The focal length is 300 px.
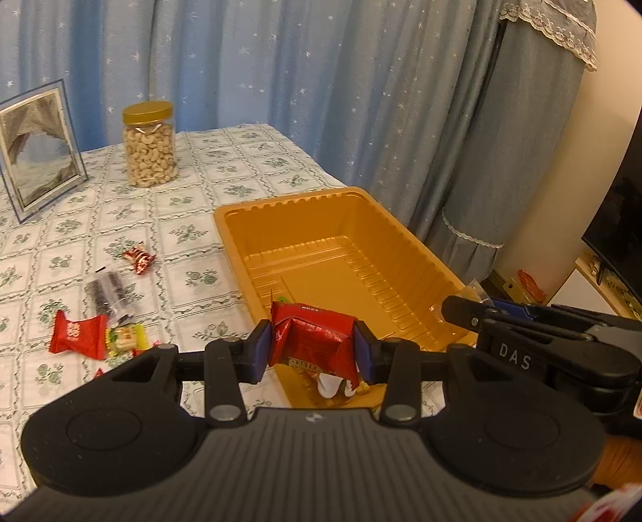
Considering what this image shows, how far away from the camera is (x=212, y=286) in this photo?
0.331m

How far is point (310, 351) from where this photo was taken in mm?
139

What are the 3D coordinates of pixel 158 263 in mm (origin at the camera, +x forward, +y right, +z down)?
(344, -195, 12)

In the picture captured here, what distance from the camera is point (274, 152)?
623mm

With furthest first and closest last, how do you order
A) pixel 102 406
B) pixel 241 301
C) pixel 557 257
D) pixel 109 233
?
1. pixel 557 257
2. pixel 109 233
3. pixel 241 301
4. pixel 102 406

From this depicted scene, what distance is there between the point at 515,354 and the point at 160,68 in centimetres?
82.8

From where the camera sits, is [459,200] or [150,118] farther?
[459,200]

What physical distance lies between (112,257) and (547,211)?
163.0 centimetres

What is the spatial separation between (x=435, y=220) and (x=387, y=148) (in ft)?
1.459

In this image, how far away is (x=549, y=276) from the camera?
1170 mm

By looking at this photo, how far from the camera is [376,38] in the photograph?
28.63 inches

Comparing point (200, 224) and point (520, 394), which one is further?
point (200, 224)

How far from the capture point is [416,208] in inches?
57.18

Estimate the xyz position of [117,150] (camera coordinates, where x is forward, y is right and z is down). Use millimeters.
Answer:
(578, -469, -248)

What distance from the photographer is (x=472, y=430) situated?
0.049 meters

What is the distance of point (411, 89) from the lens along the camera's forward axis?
1038 mm

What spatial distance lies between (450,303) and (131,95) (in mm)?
778
